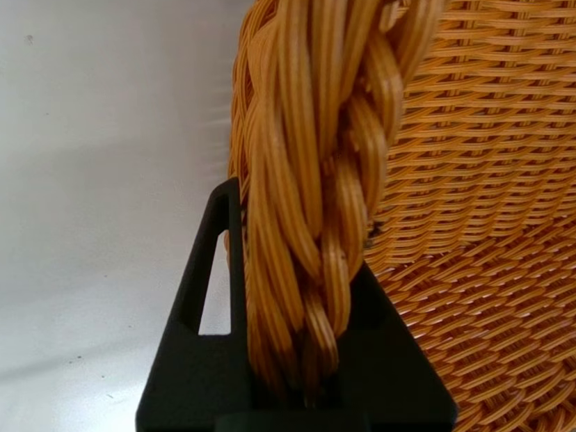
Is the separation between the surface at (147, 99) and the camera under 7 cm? no
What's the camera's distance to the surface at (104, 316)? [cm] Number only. 18.6
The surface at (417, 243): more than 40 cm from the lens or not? no
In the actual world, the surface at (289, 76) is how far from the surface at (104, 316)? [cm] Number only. 16.0
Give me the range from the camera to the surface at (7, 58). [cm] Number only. 12.0
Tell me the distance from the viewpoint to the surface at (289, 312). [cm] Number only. 7.3
